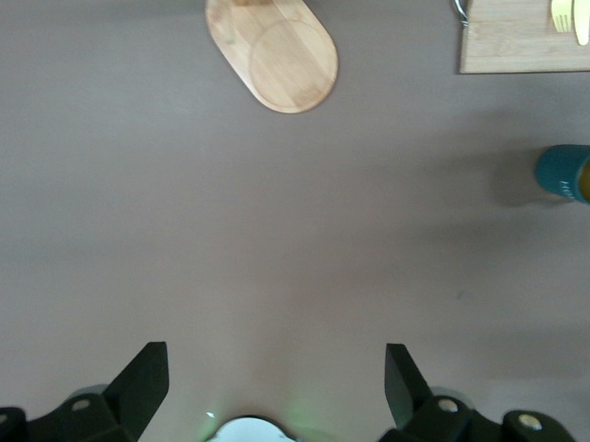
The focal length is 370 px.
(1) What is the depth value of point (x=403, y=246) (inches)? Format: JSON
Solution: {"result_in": 24.3}
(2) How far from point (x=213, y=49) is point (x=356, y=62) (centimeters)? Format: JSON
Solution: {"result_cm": 21.3}
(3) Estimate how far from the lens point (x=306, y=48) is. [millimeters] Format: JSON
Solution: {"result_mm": 536}
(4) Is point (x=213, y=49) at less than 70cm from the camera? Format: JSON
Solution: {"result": true}
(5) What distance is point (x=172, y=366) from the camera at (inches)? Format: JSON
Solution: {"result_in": 27.3}
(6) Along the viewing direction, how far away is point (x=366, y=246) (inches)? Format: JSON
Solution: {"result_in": 24.3}
